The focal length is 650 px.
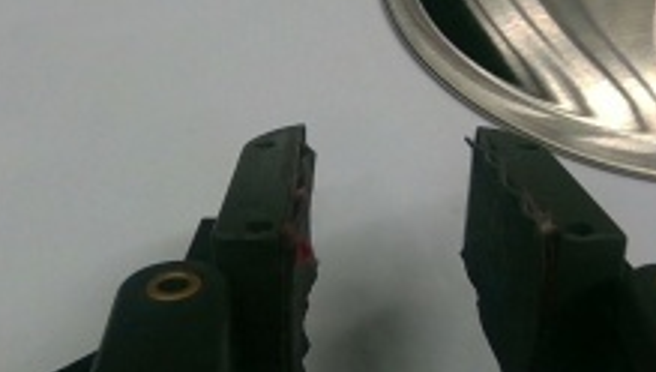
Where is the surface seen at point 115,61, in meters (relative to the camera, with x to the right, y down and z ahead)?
(-0.054, -0.032, 0.166)

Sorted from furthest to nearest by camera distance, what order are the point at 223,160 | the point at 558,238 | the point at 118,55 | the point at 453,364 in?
the point at 118,55
the point at 223,160
the point at 453,364
the point at 558,238

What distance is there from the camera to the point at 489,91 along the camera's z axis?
6.08 inches

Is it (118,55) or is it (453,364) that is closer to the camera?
(453,364)

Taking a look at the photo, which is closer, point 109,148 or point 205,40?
point 109,148

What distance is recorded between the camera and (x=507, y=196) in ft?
0.248

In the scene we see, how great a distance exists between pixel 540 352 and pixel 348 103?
0.318 feet

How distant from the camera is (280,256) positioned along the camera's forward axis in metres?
0.072

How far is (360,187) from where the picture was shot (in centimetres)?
14.2

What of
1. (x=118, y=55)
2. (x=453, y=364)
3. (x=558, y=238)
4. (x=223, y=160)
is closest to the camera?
(x=558, y=238)

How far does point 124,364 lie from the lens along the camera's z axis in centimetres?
5.9

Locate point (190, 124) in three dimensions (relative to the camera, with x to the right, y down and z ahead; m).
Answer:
(-0.032, -0.014, 0.153)

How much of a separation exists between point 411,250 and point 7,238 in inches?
3.26

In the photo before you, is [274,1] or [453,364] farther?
[274,1]

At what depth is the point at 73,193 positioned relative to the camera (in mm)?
141

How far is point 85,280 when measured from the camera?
0.420 ft

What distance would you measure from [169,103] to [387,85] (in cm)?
5.4

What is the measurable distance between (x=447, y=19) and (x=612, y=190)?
0.060 m

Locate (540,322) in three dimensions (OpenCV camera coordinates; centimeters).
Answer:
(2.2, 1.4, 6.8)

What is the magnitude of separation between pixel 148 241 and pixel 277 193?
0.062m

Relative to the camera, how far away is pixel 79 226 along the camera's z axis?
13.6 cm

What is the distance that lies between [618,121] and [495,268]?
0.280 ft

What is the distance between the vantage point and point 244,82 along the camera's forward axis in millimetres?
161
